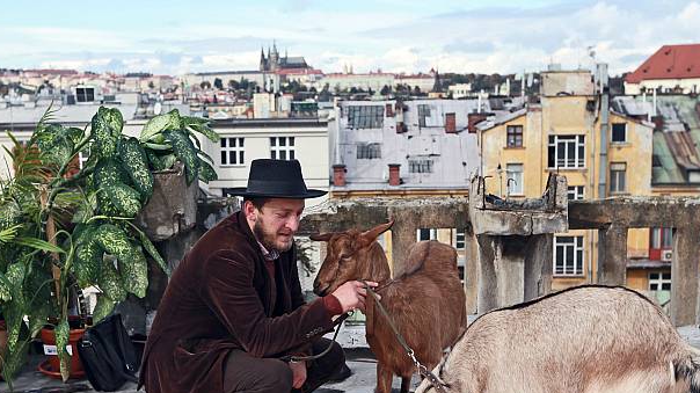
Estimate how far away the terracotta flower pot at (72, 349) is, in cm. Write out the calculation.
Edge pixels: (72, 328), (72, 379)
Actual size ≈ 30.8 cm
Size in pixels = 379 - 328 = 51 px
Focal length ≈ 1040 px
Distance = focal length × actual size / size in pixels = 1040 × 30.8 / 51 = 628.1 cm
